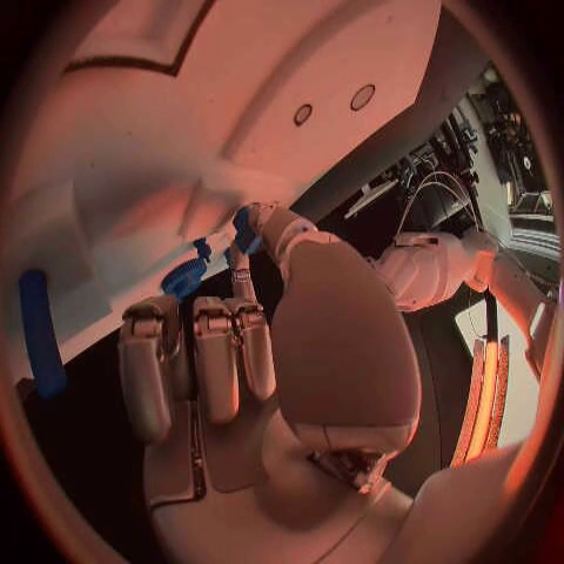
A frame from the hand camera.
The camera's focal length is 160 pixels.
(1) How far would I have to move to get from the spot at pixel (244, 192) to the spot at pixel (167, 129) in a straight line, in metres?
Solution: 0.077 metres
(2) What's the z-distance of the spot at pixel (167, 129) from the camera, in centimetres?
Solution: 4.2 centimetres
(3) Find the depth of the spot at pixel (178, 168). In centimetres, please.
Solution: 6.2 centimetres
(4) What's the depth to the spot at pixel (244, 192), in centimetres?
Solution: 11.6 centimetres
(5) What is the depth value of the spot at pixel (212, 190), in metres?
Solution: 0.090 metres
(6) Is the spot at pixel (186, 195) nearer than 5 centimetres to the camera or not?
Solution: No
